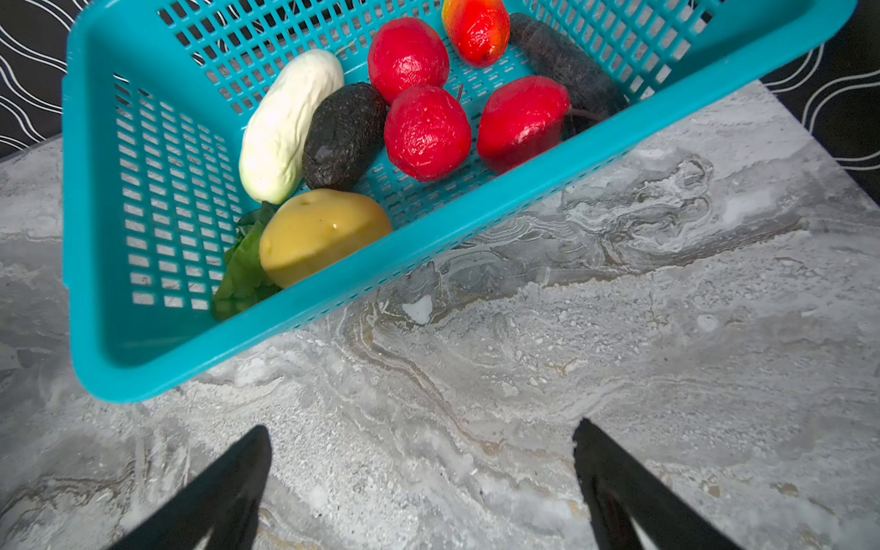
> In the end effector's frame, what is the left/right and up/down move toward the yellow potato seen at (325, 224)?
0.057 meters left, then 0.026 meters up.
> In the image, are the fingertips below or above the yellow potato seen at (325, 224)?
Below.
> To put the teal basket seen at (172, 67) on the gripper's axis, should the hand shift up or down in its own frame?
Up.
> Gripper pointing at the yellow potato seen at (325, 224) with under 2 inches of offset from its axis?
Nope.
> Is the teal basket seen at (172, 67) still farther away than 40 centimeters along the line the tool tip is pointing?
Nope.
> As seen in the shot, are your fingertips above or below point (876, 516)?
Above.
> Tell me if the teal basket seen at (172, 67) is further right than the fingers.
Nope.
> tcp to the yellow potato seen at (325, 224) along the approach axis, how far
0.114 meters forward.
